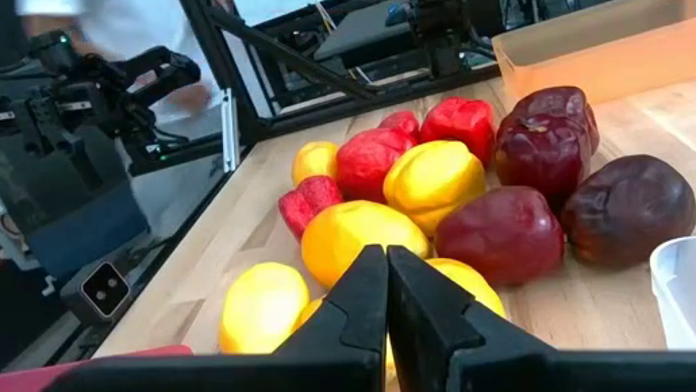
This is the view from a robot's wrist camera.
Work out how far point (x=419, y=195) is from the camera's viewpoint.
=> About 13.9 in
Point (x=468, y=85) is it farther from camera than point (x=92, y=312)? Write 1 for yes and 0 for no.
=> 1
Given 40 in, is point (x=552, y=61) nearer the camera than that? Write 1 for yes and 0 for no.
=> 1
